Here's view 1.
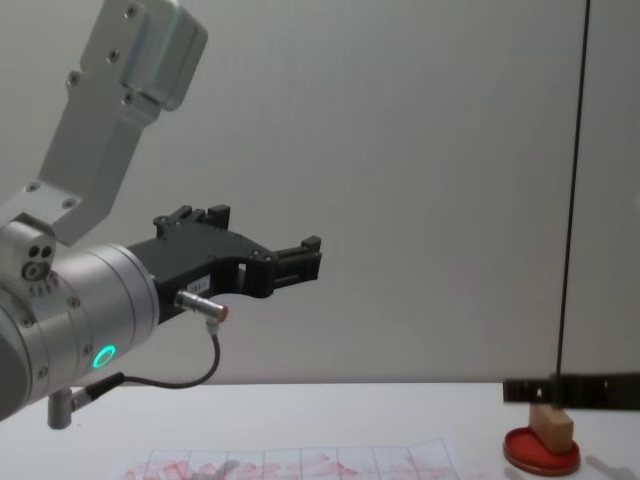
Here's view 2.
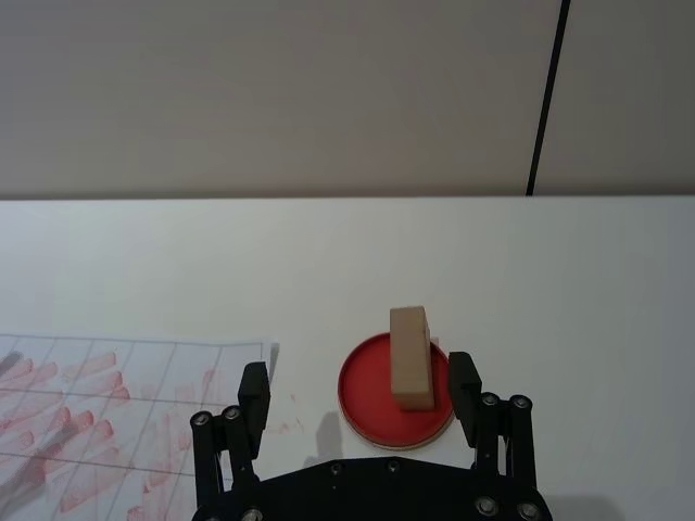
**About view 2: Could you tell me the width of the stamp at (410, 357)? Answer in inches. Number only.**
0.9

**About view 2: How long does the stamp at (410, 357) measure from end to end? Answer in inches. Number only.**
2.3

